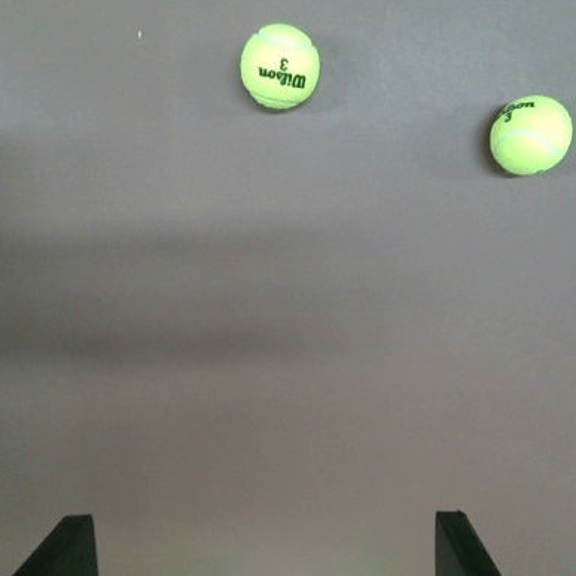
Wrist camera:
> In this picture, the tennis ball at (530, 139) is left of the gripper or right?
Right
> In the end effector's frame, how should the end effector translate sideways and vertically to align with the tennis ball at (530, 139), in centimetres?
Right by 21 cm / up by 17 cm
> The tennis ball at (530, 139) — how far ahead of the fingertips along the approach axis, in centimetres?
Around 34 cm
